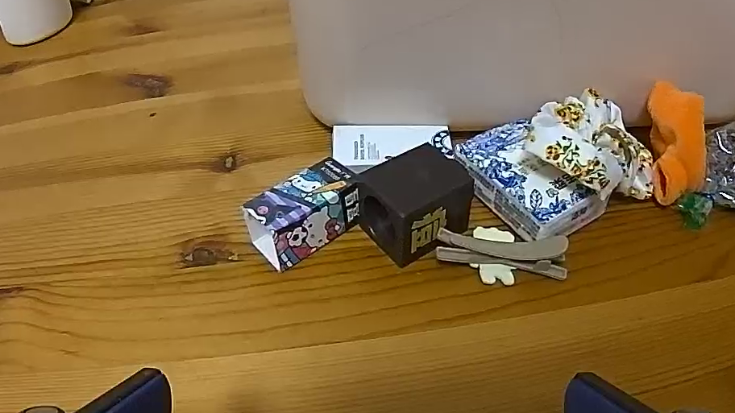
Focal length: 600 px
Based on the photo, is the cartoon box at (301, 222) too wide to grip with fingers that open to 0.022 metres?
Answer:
Yes.
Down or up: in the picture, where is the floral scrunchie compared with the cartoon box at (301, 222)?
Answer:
up
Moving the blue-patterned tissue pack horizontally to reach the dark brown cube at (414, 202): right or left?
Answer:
left
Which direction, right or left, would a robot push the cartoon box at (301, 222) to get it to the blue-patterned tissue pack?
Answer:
right
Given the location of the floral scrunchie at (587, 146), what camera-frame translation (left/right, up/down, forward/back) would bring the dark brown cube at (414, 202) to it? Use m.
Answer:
right by 0.074, then up by 0.024, then forward by 0.002
